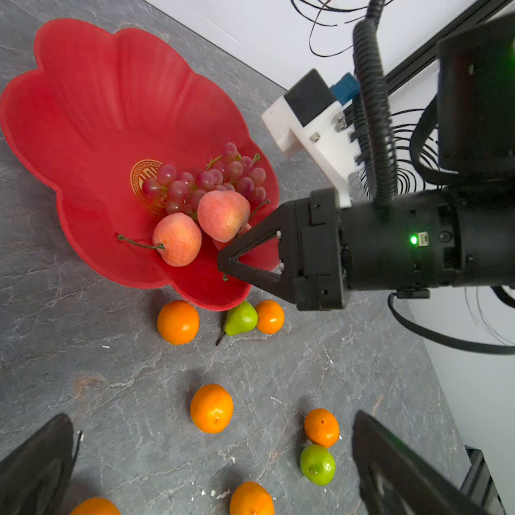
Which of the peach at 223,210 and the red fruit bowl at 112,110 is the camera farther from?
the red fruit bowl
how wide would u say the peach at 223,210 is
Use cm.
3.9 cm
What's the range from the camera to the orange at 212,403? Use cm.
21.2 cm
